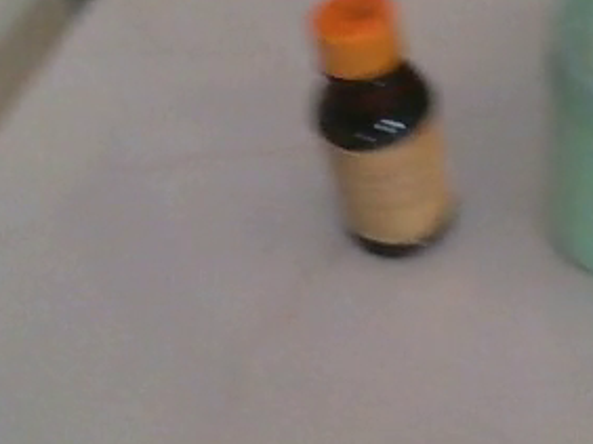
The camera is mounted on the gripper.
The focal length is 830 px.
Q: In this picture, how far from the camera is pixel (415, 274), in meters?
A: 0.320 m
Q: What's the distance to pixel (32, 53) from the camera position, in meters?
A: 0.555 m
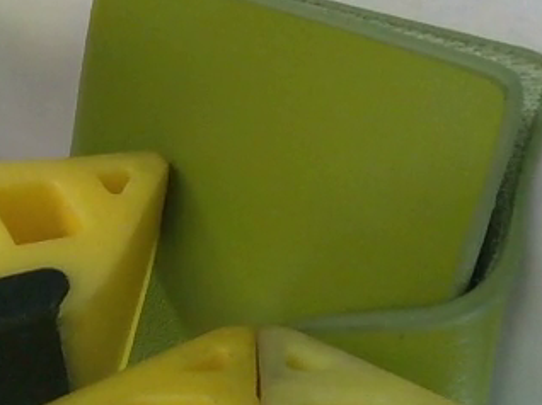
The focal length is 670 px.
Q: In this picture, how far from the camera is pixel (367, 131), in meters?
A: 0.086 m
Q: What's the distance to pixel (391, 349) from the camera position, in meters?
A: 0.088 m
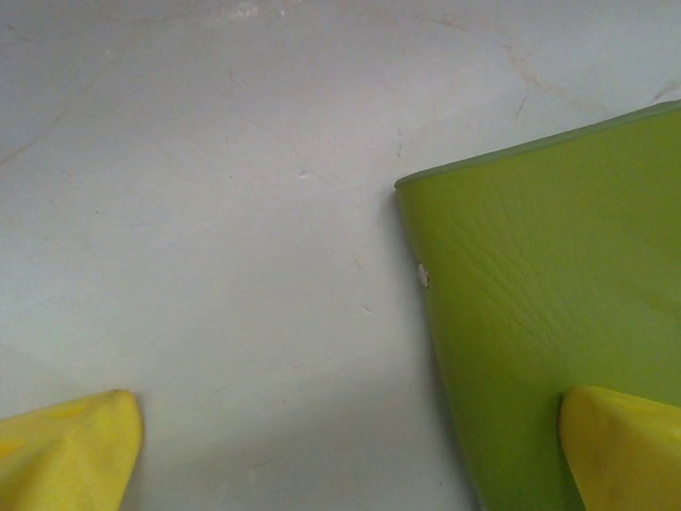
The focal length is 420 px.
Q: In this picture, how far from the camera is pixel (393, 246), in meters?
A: 0.103 m
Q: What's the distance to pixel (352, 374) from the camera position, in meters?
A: 0.102 m
